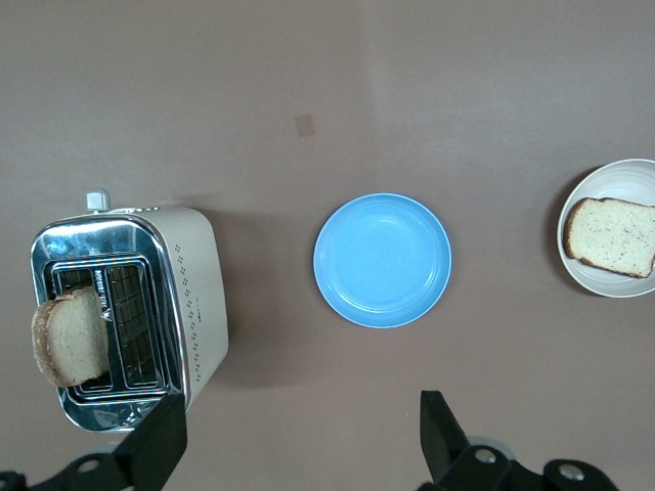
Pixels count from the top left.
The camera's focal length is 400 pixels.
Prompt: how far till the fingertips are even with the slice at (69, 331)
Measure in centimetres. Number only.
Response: 23.8

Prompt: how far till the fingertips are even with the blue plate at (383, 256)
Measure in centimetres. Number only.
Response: 42.6

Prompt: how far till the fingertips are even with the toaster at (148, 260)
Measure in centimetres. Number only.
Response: 25.6

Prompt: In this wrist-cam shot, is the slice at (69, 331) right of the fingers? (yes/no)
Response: no

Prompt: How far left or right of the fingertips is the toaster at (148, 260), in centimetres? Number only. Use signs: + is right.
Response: -18.2

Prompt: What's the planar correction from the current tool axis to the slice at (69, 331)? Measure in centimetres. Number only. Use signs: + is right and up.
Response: (-26.0, -4.4)

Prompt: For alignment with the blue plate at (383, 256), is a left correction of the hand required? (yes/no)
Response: no

